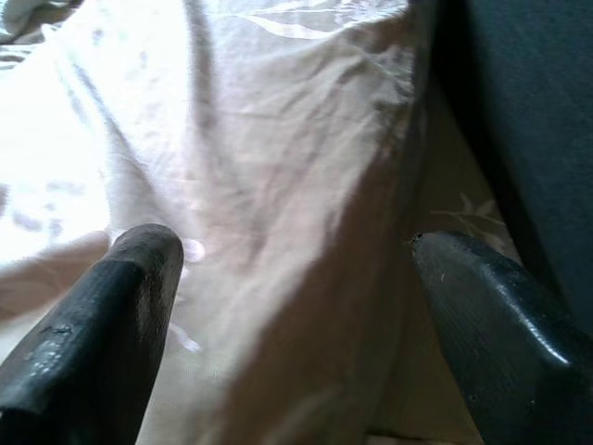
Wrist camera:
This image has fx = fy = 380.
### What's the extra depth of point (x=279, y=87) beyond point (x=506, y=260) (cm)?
16.8 centimeters

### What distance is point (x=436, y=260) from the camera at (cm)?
9.0 centimeters

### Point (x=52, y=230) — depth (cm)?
19.1 centimeters

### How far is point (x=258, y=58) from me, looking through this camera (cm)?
26.0 centimeters

